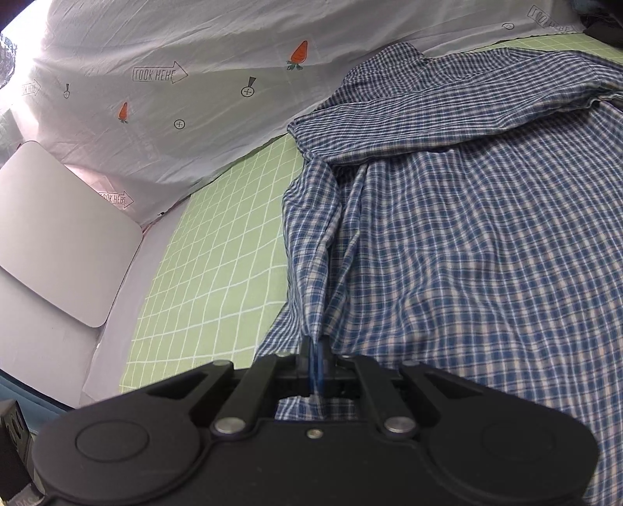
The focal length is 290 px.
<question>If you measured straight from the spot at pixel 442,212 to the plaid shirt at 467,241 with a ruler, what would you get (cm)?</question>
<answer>About 4.1 centimeters</answer>
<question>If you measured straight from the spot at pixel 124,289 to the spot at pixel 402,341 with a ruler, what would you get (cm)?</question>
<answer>About 77.5 centimeters</answer>
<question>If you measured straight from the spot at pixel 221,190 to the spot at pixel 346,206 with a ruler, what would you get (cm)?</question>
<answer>About 39.1 centimeters</answer>
